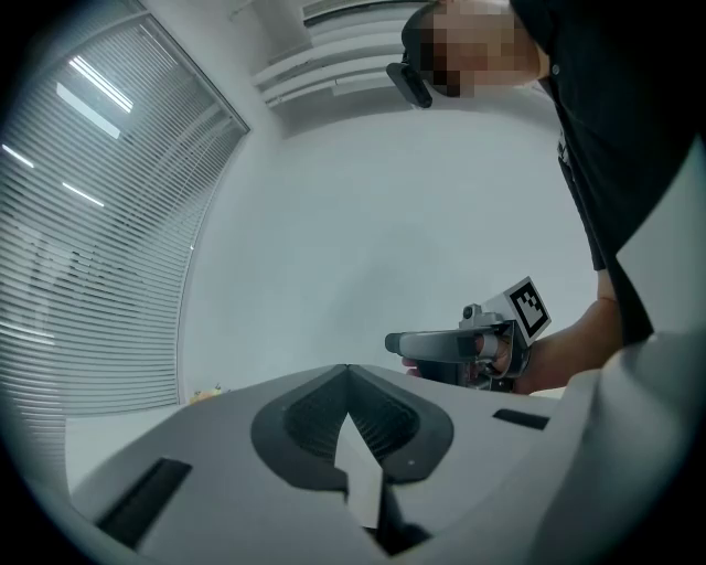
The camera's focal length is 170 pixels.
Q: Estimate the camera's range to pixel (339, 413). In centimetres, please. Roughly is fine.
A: Approx. 9 cm
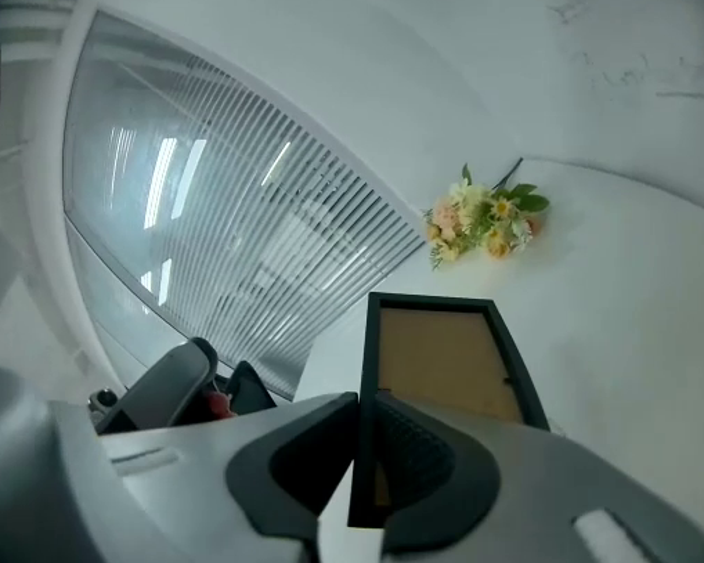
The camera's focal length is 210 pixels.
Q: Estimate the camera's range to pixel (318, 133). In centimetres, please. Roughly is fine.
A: Approx. 43 cm
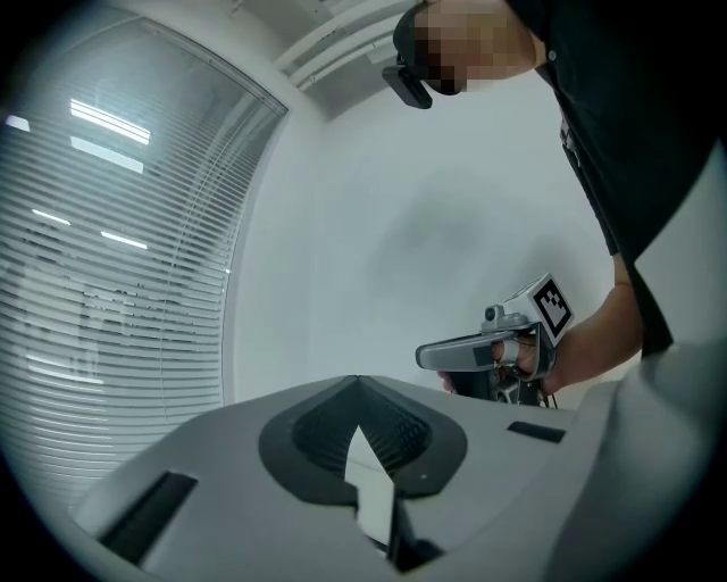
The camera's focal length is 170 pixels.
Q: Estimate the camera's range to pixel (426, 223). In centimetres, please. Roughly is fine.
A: Approx. 49 cm
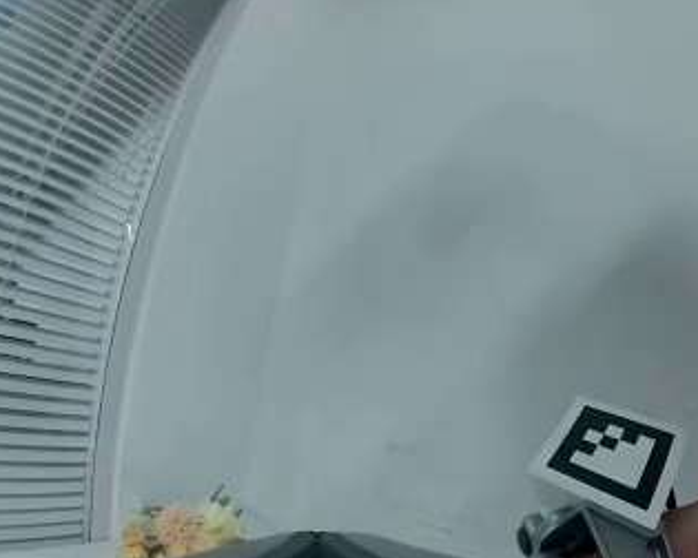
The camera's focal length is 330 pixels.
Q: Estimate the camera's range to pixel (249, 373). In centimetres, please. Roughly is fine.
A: Approx. 63 cm
